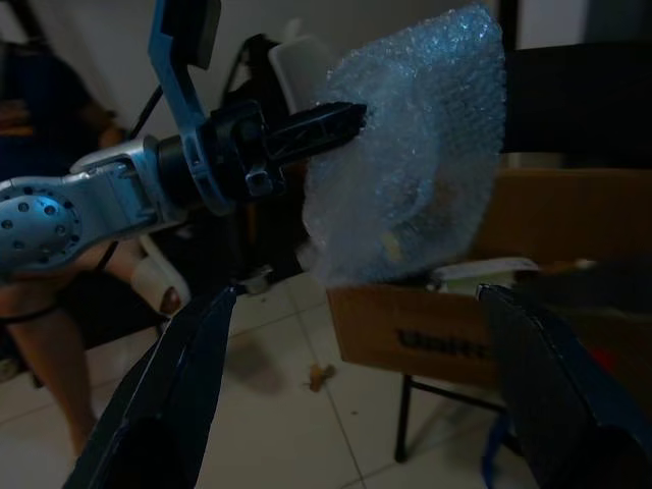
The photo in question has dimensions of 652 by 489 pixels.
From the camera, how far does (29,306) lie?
90.1 centimetres

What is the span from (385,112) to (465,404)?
33.97 inches

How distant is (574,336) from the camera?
8.0 cm

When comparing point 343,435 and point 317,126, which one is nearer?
point 317,126

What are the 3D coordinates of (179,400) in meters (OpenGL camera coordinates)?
(-0.025, -0.028, -0.072)

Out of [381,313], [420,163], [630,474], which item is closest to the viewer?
[630,474]

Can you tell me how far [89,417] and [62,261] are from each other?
989 millimetres

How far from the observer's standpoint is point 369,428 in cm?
92.4

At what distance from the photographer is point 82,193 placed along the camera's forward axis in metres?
0.233

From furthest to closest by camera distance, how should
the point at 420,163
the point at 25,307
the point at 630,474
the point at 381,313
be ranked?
the point at 25,307 → the point at 381,313 → the point at 420,163 → the point at 630,474

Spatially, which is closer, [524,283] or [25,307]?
[524,283]

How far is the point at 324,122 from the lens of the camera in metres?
0.235

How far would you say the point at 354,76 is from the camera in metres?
0.247

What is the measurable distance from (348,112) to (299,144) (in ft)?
0.111

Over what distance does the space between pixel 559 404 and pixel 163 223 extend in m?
0.240

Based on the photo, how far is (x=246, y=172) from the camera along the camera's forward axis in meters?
0.238

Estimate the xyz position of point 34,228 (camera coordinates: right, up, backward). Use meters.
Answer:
(-0.155, 0.005, -0.220)

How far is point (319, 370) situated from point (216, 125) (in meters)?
0.931

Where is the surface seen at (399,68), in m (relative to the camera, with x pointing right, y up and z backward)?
(0.043, 0.097, -0.237)

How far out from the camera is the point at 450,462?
835 millimetres

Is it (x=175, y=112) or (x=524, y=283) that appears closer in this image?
(x=175, y=112)

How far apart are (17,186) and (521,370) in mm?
247

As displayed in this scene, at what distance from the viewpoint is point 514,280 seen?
68.9 centimetres
